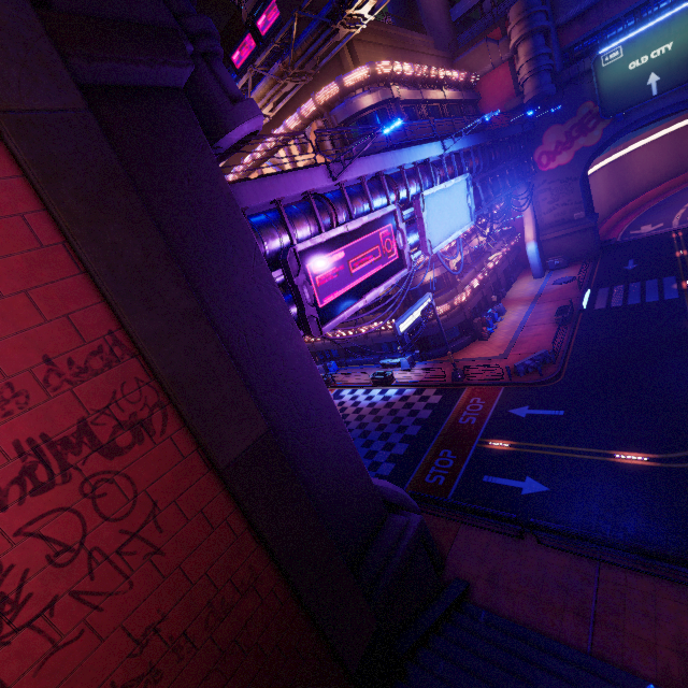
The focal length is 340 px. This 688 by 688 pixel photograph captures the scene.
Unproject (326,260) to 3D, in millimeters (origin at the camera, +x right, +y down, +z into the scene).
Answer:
(-611, -2872, 11859)

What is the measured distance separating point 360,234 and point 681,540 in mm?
15294

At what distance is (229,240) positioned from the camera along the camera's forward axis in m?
8.26

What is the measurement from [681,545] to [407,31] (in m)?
42.5

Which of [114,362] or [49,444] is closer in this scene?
[49,444]

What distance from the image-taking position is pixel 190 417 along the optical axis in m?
6.07

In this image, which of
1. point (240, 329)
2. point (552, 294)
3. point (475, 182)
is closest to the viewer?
point (240, 329)

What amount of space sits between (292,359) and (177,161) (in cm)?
525

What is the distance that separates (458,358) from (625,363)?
37.4ft

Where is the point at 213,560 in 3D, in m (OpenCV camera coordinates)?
(-2.43, 4.03, 6.41)

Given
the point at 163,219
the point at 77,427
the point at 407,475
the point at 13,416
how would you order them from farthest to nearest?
the point at 407,475 → the point at 163,219 → the point at 77,427 → the point at 13,416

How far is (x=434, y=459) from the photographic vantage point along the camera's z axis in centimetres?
1988

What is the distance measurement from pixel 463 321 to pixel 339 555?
87.1 feet

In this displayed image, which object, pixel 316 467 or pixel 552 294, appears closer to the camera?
pixel 316 467

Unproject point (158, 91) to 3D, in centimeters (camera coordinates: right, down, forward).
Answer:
(-399, -542, 740)

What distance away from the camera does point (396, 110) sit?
86.7ft

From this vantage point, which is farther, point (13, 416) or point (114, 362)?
point (114, 362)

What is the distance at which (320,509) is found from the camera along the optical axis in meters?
9.43

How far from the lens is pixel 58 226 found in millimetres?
5223

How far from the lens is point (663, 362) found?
19.4m

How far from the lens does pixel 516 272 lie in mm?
42750

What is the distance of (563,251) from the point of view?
131ft

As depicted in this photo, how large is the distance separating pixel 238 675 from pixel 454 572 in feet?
32.0
